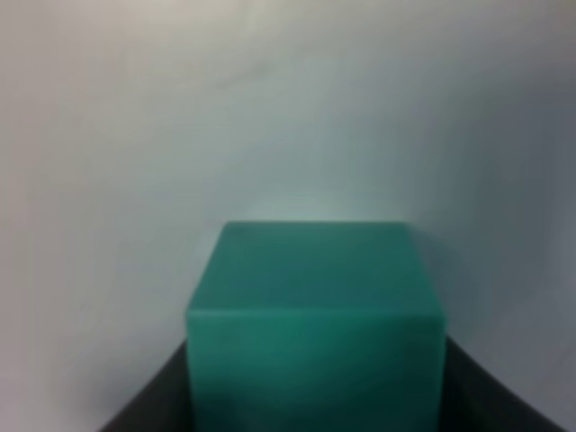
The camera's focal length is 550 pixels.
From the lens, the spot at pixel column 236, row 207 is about 12.2 cm away.
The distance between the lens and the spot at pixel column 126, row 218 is 12.3 cm.
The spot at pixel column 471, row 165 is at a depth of 11.7 cm.
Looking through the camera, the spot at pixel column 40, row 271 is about 12.8 cm away.
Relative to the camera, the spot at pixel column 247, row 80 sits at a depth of 11.2 cm.
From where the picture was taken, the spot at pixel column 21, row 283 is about 12.9 cm away.
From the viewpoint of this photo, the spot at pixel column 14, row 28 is 11.0 cm away.
